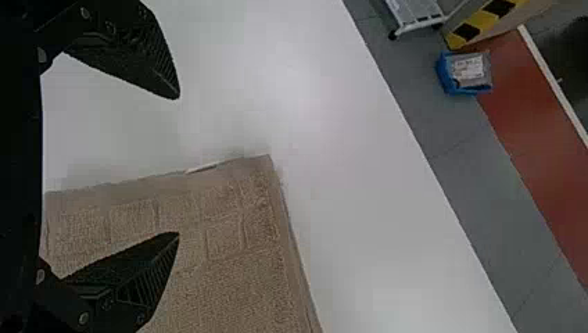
Question: Where along the depth axis is point (x=4, y=204), counting from the camera? A rough figure will do.
Answer: 0.1 meters

Question: Please determine whether point (x=554, y=250) is closer to the camera than point (x=376, y=301). (Y/N)
Answer: N

Question: For this image, determine the depth of point (x=527, y=318). A rough figure will do.
Answer: 1.4 meters

Question: distance from camera to point (x=372, y=294)? A rough figure will do.
Answer: 0.3 meters

Question: Depth reading at point (x=558, y=29)? A rough figure will do.
Answer: 2.4 meters

Question: Find the depth of point (x=491, y=280). A rough figure will do.
Answer: 1.4 meters

Question: need distance point (x=4, y=204) to point (x=558, y=29)
A rough figure will do.
Answer: 3.4 meters

